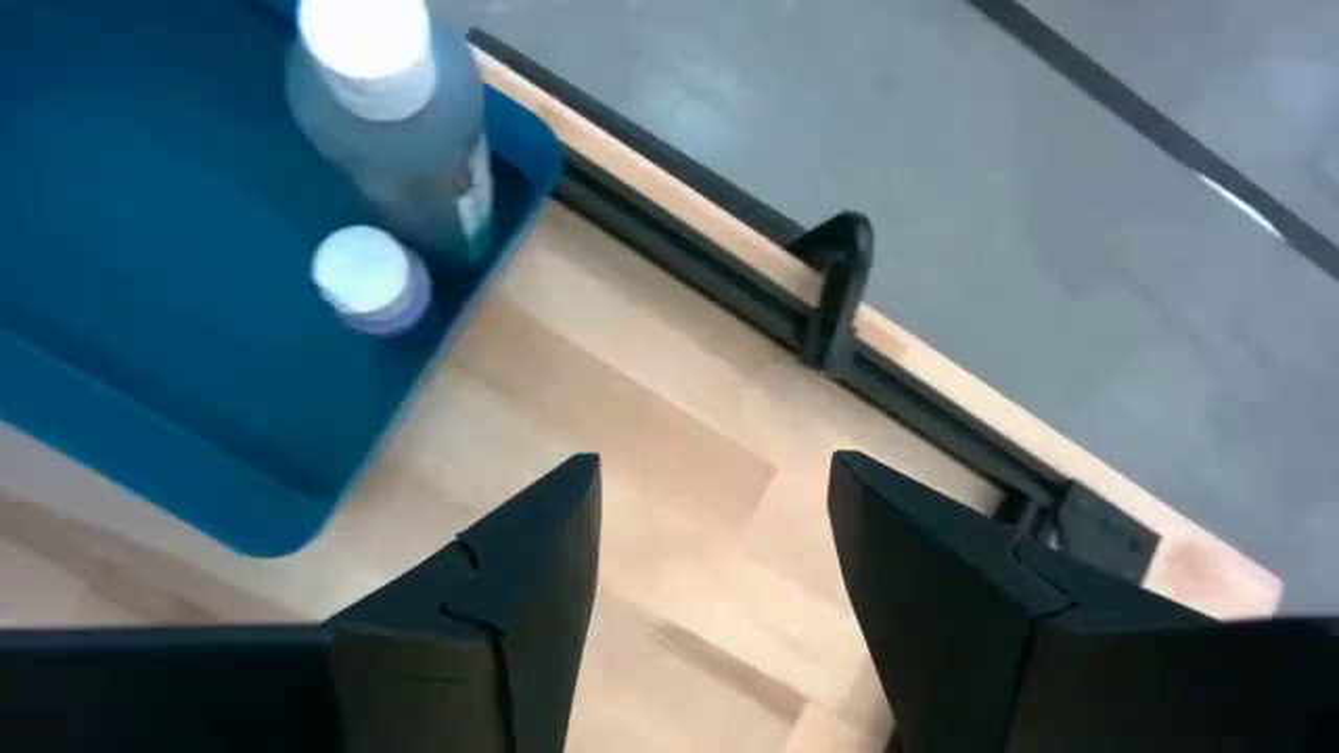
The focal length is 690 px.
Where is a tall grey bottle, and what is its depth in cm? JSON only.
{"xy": [383, 72], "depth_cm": 15.2}
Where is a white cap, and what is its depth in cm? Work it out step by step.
Position in the image: (365, 34)
Opposite edges: (314, 60), (432, 60)
Apparent size = 432 - 314 = 118 px
Physical size ~ 2.5 cm
Depth = focal length * physical size / apparent size = 690 * 2.5 / 118 = 14.6 cm
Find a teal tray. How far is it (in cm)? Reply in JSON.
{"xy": [189, 375], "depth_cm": 28.5}
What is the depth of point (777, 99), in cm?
126.7
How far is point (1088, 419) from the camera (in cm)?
133.8
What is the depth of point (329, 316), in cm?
29.9
